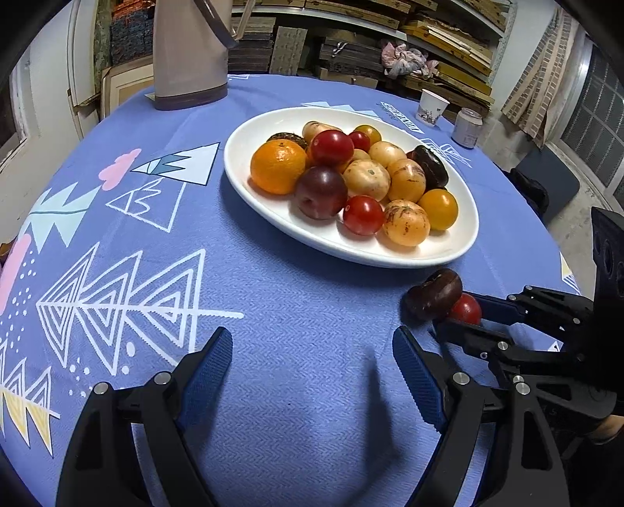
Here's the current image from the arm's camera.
1. Need to know how much deeper the white printed paper cup at (432, 107) is than the orange mandarin at (278, 167). (Unit: centimetres) No need to be exact.
26 cm
2. Which is further off, the spot at pixel (371, 191) or the small pale jar at (467, 128)?
the small pale jar at (467, 128)
3. What's the additional depth of the spot at pixel (473, 123) compared with the spot at pixel (231, 278) (centimetres)? No need to be exact.
23 cm
